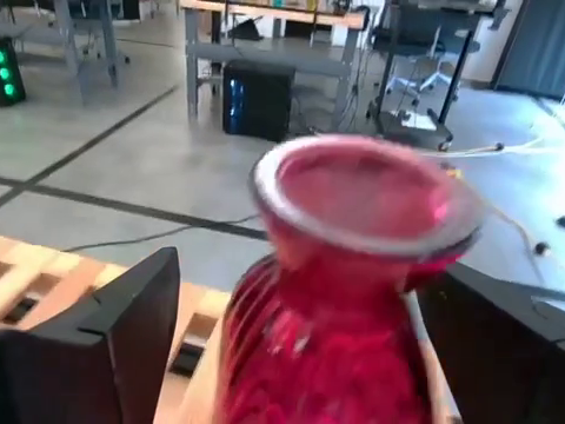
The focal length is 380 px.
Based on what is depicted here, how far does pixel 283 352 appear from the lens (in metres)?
0.082

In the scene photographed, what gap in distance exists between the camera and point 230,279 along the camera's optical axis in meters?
1.620

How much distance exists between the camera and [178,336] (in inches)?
6.48

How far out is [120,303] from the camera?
0.075 meters

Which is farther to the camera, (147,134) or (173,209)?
(147,134)

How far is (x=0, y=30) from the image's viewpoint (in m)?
2.808

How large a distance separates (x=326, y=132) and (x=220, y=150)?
0.856m

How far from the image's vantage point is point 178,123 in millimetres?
2928

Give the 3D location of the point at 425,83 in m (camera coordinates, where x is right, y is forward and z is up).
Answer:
(1.428, 3.861, 1.291)

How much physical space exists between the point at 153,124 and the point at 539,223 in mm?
2654

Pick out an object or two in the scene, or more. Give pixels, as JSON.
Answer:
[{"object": "ribbed red glass vase", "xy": [344, 296]}]

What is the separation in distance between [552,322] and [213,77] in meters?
3.250

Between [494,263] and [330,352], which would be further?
[494,263]

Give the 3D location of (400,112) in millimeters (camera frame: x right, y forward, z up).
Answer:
(974, 3186, 822)

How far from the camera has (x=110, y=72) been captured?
339.4 cm

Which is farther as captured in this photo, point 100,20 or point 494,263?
point 100,20

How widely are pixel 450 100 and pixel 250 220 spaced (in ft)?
6.648

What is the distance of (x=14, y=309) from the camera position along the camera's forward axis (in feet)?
0.561
